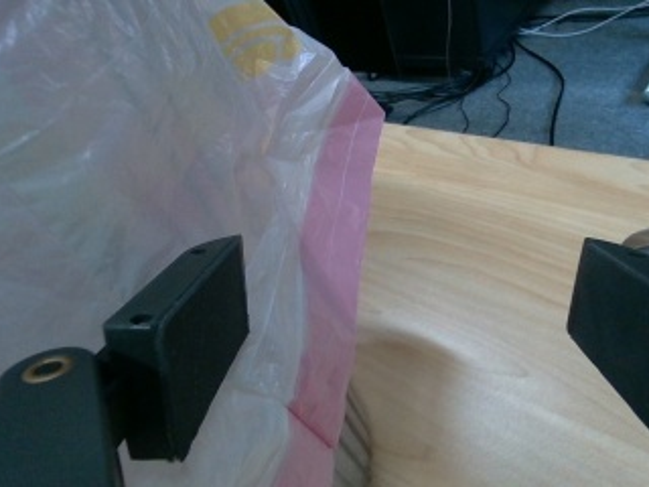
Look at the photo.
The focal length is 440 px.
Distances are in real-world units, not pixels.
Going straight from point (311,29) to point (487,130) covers 25.6 inches.
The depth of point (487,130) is 53.6 inches.
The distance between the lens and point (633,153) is 42.8 inches.
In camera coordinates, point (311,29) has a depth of 55.8 inches.
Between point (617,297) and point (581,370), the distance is 6.7 inches.
